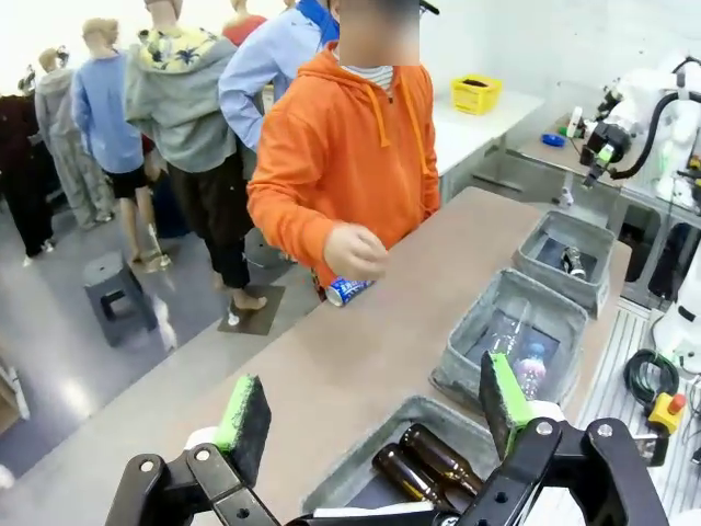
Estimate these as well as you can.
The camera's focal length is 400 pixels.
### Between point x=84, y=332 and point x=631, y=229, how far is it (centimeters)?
348.1 centimeters

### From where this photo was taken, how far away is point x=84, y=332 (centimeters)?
200.7 centimeters

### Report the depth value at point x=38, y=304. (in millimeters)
2211 millimeters

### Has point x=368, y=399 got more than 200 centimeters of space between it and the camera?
No

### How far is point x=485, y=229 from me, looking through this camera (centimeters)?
110.6 centimeters

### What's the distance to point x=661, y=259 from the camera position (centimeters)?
187.6 centimeters

